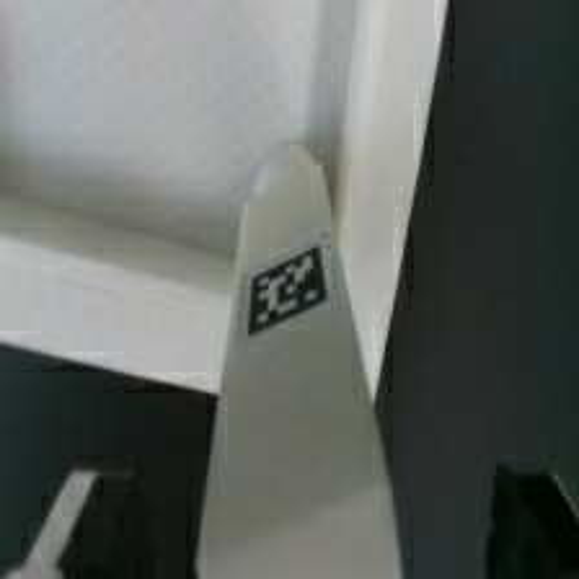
Give the depth of the spot at (32, 148) relative to the camera.
Maybe 178 millimeters.

What is the Euclidean distance between the spot at (202, 109) and the spot at (549, 169)?
About 163 millimeters apart.

Range to the spot at (564, 218)?
About 201 millimeters from the camera.

Which has the larger depth value, the spot at (391, 401) or the spot at (202, 109)?
The more distant is the spot at (391, 401).

